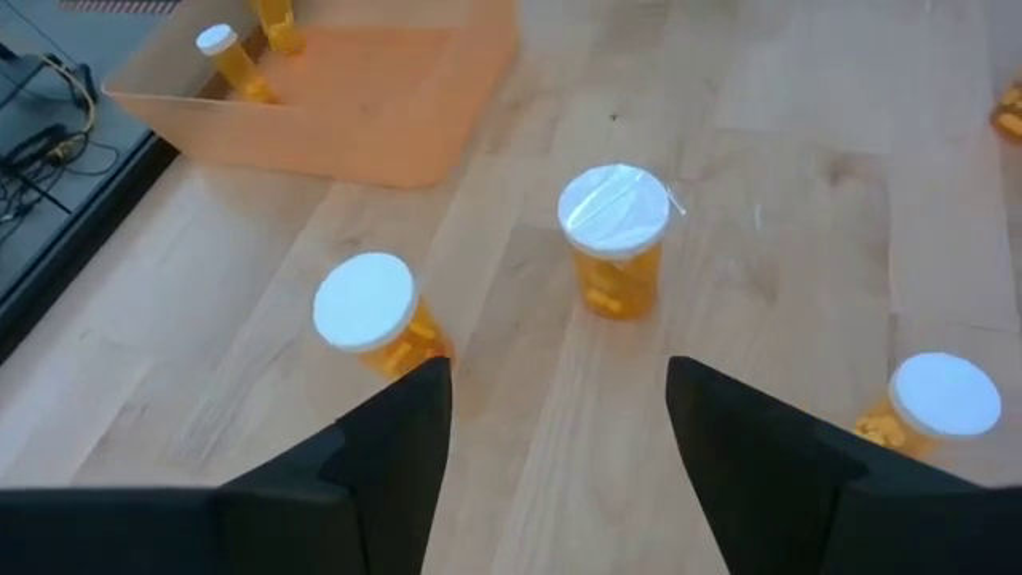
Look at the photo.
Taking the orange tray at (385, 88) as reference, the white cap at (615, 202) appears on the right side in the photo.
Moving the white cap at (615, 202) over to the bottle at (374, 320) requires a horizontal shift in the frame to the left.
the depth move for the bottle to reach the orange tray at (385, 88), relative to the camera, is farther
